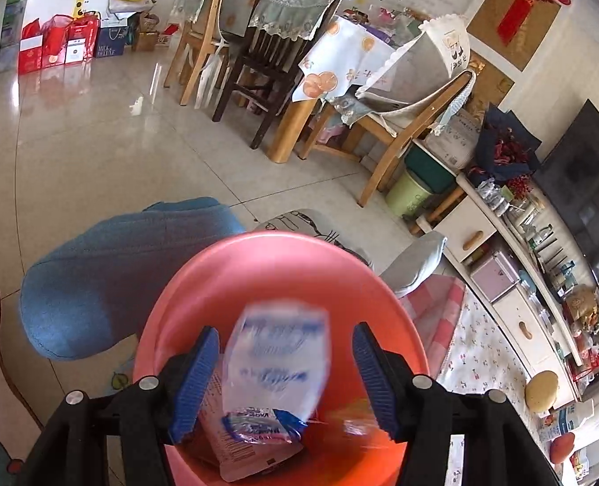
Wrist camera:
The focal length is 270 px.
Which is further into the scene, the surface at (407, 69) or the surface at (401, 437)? Measured from the camera, the farther of the surface at (407, 69) and the surface at (401, 437) is the surface at (407, 69).
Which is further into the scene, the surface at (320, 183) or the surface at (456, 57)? Measured from the camera, the farther of the surface at (320, 183) and the surface at (456, 57) is the surface at (320, 183).
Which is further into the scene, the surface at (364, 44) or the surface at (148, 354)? Measured from the camera, the farther of the surface at (364, 44) and the surface at (148, 354) is the surface at (364, 44).
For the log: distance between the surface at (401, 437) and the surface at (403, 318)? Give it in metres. The direct distance between the surface at (401, 437) and the surface at (403, 318) works out to 0.169 m.
